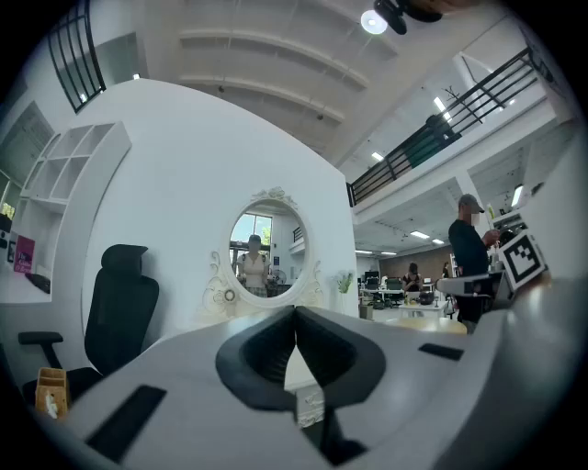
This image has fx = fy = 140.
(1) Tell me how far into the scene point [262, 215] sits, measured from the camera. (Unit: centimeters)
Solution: 85.9 cm
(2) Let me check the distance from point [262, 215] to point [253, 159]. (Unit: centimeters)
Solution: 43.9 cm
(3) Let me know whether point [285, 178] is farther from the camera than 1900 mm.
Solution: no
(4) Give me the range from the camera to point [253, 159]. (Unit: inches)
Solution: 35.7 in
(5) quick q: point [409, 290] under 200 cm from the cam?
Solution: no
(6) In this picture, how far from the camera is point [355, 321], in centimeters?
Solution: 7.4 cm
